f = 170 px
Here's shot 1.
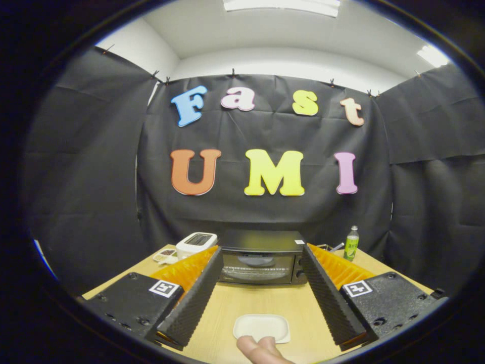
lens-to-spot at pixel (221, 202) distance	91.6 centimeters
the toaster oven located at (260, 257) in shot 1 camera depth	43.9 centimeters
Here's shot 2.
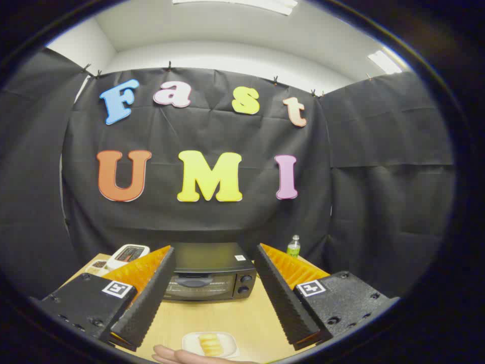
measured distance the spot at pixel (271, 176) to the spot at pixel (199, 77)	94.9 centimeters
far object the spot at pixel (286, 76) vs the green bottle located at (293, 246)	the spot at pixel (286, 76)
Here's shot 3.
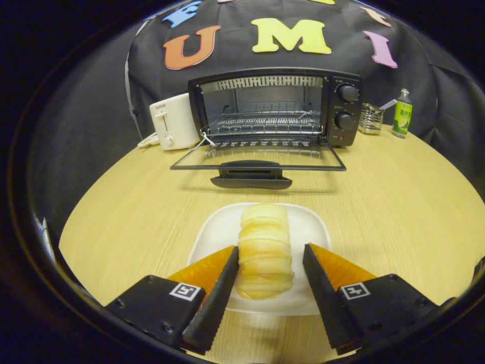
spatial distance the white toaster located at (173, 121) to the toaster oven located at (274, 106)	28.4 centimeters
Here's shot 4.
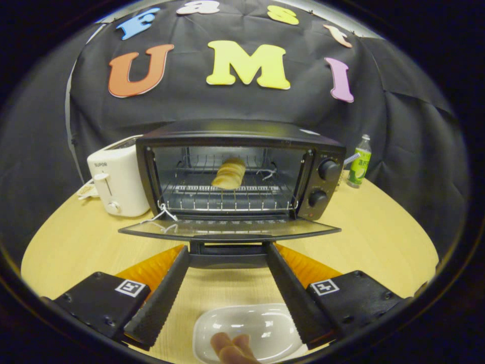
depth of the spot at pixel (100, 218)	25.5 centimeters
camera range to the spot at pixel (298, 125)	63.0 centimeters
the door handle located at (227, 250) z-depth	14.1 centimeters
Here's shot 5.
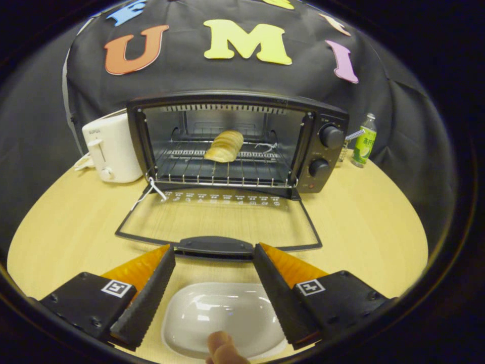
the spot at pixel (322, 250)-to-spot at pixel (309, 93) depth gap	34.5 centimeters
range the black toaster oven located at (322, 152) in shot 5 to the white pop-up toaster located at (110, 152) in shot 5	34.3 centimeters
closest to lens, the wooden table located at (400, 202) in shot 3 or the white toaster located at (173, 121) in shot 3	the wooden table
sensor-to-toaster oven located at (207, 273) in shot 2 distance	38.1 centimeters
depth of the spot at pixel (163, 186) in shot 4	25.2 centimeters
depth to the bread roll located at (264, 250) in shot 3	12.0 centimeters
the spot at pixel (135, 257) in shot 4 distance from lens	19.2 centimeters
